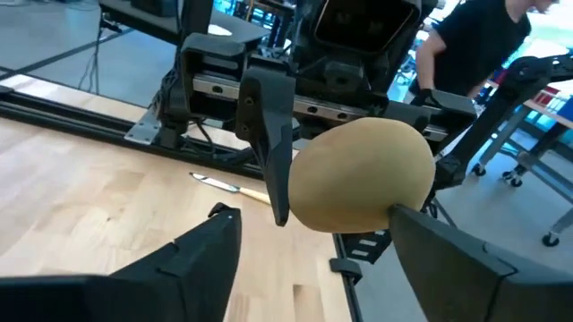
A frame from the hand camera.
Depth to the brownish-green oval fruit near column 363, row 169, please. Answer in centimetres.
Looks like 10.3 centimetres.
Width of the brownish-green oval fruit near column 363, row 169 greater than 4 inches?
No
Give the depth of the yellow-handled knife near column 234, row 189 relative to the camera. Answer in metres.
0.593 metres from the camera.
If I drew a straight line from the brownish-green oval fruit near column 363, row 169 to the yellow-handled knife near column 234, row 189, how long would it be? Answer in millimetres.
roughly 511 millimetres
